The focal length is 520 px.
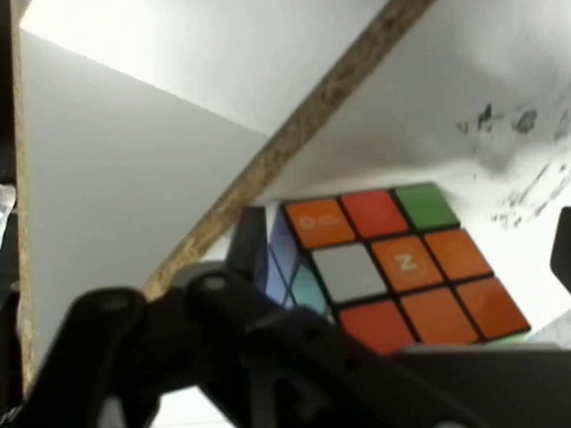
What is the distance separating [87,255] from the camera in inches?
10.99

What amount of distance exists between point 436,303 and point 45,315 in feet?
0.587

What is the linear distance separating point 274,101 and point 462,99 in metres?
0.306

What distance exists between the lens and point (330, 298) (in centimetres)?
14.7

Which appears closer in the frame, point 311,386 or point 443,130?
point 311,386

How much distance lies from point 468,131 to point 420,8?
0.054m

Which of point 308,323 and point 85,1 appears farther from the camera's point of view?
point 85,1

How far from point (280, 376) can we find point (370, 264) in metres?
0.070

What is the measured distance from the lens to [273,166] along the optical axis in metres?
0.165

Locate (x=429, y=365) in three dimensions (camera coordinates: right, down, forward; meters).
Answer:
(0.022, 0.023, 0.078)

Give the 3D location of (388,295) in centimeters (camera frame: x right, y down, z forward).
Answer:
(3.0, 2.4, 15.0)

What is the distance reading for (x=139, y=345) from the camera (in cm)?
10.3

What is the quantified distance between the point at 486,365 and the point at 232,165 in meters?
0.333

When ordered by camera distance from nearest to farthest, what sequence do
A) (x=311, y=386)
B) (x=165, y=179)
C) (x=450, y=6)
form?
(x=311, y=386), (x=450, y=6), (x=165, y=179)

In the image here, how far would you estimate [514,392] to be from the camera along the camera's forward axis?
8.3 cm

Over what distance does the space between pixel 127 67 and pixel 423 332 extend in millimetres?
354

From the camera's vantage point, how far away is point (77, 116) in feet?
1.159

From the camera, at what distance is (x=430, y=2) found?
13.7 centimetres

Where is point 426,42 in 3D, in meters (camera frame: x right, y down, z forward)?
(0.040, -0.049, 0.145)

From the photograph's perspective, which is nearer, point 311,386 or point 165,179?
point 311,386

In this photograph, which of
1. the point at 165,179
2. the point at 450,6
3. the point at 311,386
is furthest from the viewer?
the point at 165,179

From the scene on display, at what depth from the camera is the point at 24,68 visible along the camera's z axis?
1.195 ft

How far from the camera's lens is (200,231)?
0.185m
